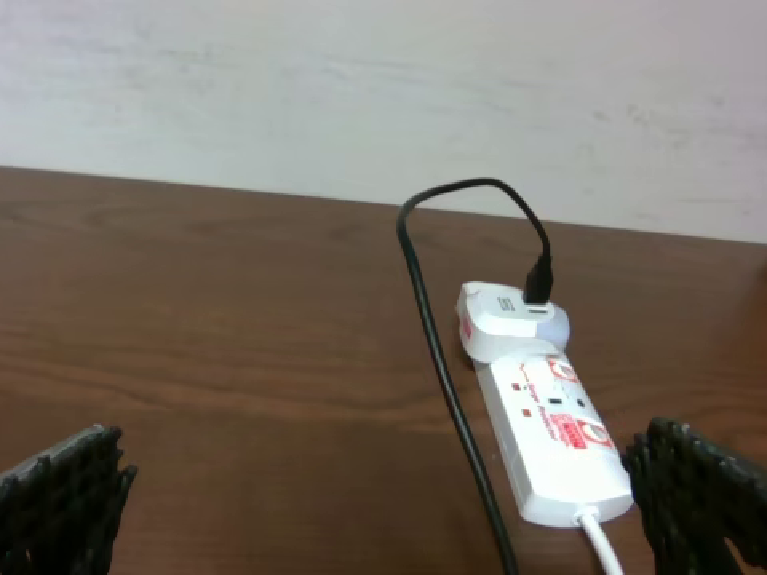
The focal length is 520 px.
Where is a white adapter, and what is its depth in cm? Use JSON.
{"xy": [560, 456], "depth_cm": 27.5}
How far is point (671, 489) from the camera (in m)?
0.082
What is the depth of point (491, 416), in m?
0.324
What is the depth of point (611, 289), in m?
0.489
